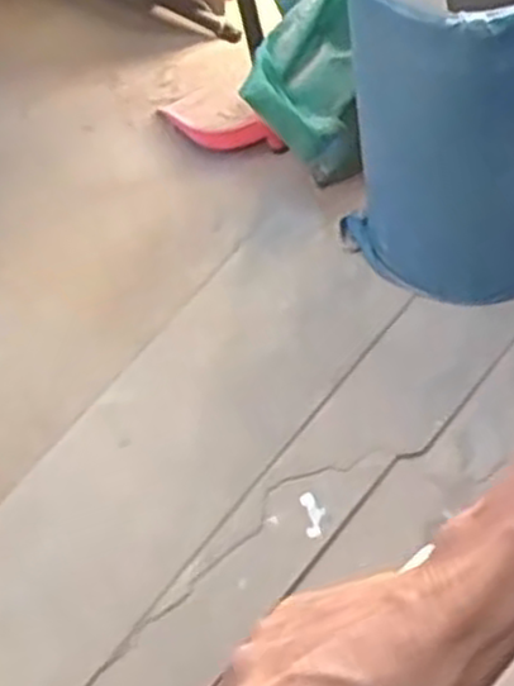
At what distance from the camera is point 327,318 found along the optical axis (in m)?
1.481

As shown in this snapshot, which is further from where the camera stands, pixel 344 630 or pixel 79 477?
pixel 79 477

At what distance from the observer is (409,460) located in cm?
132.4

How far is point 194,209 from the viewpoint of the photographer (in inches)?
66.55

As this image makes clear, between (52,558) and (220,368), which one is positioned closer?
(52,558)

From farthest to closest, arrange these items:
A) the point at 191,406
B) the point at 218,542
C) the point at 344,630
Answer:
the point at 191,406 > the point at 218,542 > the point at 344,630

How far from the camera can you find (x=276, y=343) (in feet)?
4.806

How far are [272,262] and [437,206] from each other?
0.985 feet

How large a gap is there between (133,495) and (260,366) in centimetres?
27.2

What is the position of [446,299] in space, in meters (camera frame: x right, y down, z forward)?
(0.299, -0.069, 1.460)

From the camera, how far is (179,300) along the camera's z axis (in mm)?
1632

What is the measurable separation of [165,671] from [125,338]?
585mm

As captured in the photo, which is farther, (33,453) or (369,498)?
(33,453)

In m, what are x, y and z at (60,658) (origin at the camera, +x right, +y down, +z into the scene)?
(-0.248, 0.400, 1.221)

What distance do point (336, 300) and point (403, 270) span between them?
4.65 inches

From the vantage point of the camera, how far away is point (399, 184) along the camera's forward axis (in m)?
1.362

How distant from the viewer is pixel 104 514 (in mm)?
1355

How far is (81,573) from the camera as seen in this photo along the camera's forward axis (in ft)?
4.263

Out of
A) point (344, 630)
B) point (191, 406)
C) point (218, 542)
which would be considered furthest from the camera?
point (191, 406)

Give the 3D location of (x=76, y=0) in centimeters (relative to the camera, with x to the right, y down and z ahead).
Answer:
(-37.5, -71.3, 195.6)

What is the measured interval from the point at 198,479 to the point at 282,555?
0.600 feet

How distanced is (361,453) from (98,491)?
0.382 m

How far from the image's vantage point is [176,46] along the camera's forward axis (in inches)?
76.20
